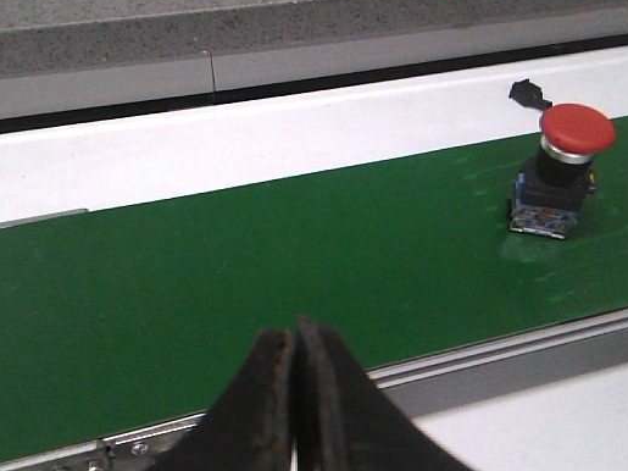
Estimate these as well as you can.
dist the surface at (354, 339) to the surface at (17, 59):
0.36 metres
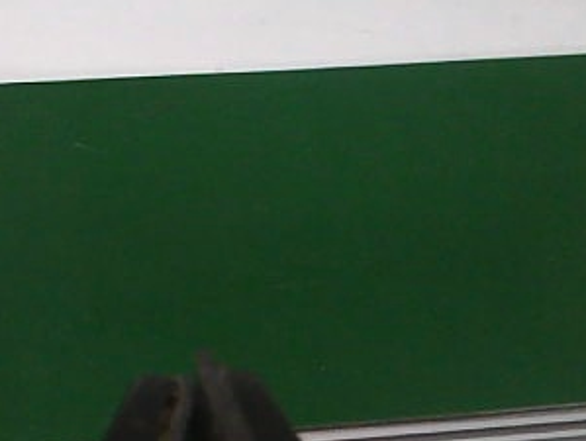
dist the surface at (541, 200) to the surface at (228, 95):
0.12 metres
